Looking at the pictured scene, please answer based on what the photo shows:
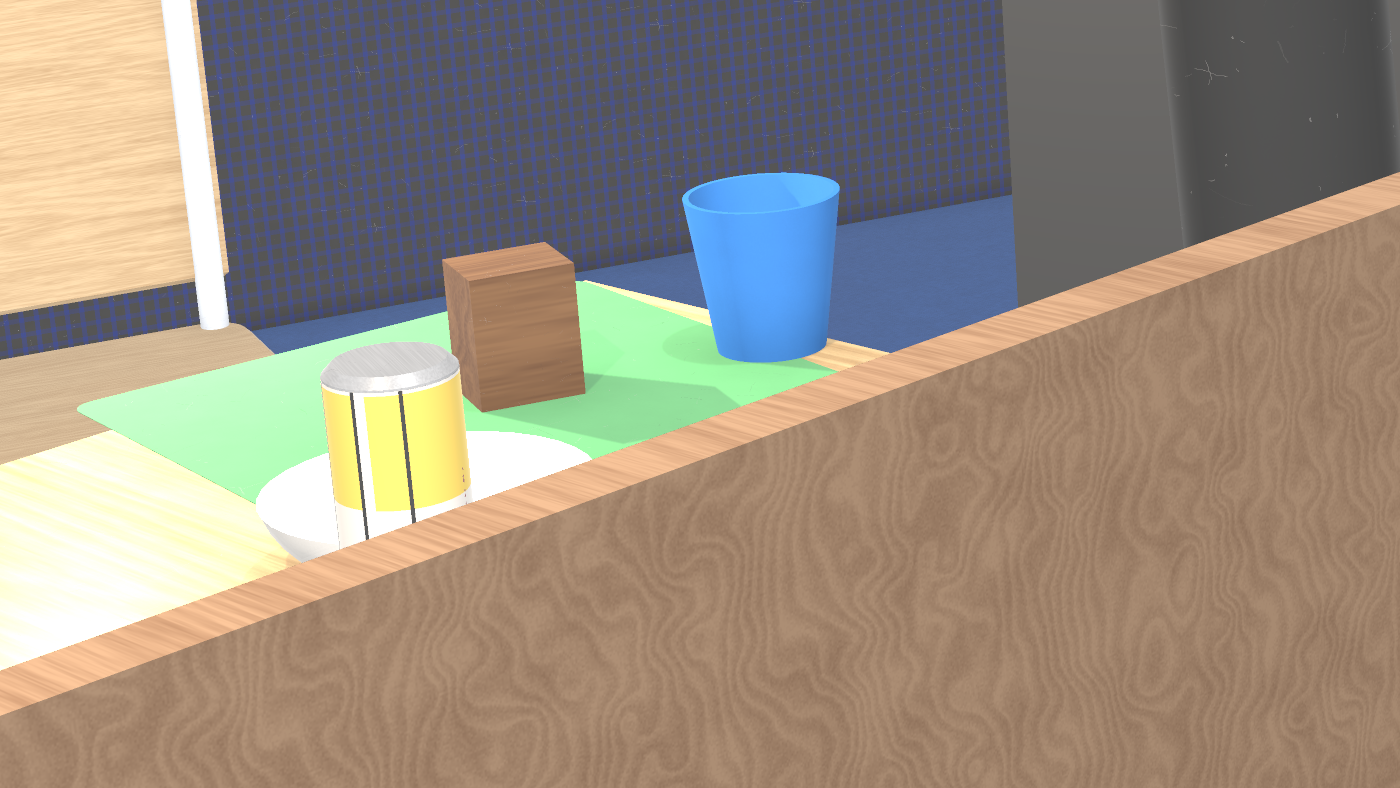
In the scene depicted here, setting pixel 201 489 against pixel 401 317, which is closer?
pixel 201 489

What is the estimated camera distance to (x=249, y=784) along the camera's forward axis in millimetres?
721

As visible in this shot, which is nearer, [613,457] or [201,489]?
[613,457]

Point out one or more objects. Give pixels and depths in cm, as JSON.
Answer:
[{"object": "block", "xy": [514, 326], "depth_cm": 175.3}]

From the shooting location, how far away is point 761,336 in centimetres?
179.4

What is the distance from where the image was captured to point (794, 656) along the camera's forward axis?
2.686 feet

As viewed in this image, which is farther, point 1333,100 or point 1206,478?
point 1333,100

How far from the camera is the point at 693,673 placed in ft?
2.619

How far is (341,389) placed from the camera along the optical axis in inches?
54.07

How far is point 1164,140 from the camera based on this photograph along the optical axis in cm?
209.8

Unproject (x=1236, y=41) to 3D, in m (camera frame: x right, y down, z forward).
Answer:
(0.185, -0.122, 1.263)

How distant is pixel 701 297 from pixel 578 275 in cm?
24.3

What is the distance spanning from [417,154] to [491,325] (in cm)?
351.2

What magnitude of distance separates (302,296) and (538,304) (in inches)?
138.06

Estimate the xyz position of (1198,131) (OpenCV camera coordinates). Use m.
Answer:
(0.175, -0.092, 1.284)

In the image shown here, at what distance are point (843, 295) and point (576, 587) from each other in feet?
14.404

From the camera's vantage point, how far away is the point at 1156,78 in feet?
6.856

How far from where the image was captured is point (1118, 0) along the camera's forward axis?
2.096m
